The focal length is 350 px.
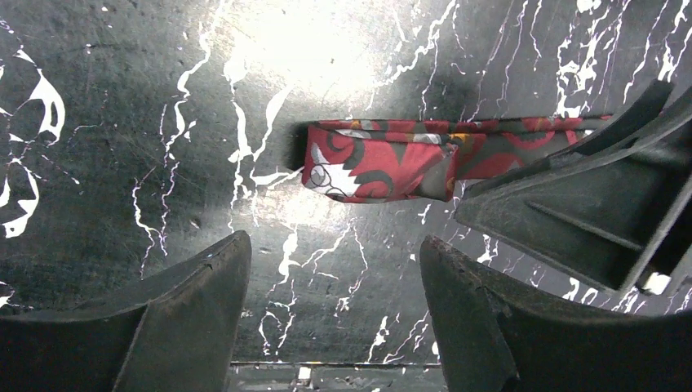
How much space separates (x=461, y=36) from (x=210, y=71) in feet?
0.518

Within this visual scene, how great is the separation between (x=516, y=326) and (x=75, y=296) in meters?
0.215

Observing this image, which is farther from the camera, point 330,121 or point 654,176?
point 330,121

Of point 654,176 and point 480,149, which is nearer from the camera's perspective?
point 654,176

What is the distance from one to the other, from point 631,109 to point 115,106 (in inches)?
10.61

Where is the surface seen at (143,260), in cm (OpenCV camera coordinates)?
(-10.9, 3.4, 19.5)

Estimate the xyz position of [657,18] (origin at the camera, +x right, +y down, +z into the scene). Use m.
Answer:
(0.264, -0.150, 0.290)

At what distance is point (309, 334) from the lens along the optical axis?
0.836ft

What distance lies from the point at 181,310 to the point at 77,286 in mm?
145

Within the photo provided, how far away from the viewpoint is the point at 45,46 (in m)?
0.152

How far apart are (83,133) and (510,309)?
0.192 metres

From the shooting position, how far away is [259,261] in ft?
0.729

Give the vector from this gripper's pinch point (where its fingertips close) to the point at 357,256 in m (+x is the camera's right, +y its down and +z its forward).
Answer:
(0.015, 0.022, 0.100)

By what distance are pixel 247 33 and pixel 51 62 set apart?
88 mm

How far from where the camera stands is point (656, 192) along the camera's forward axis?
0.496 ft

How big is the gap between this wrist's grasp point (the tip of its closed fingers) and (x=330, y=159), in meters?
0.050

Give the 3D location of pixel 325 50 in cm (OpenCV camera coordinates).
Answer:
(-0.8, -8.4, 19.7)

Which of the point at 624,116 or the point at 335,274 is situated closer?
the point at 624,116

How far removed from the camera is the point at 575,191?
164mm

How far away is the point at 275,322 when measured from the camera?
9.47 inches

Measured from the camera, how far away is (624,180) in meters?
0.156

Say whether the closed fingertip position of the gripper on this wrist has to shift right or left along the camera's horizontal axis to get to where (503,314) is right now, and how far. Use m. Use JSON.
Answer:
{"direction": "right", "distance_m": 0.037}

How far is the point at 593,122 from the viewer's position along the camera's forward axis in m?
0.289

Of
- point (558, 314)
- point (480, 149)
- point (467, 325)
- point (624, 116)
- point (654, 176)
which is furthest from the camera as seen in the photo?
point (480, 149)

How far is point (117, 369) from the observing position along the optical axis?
6.1 centimetres

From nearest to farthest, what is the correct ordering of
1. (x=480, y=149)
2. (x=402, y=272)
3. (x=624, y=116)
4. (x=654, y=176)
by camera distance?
(x=654, y=176) < (x=624, y=116) < (x=480, y=149) < (x=402, y=272)

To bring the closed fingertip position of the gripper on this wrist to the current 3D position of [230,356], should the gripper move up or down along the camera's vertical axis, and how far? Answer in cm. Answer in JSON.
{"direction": "down", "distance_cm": 3.8}
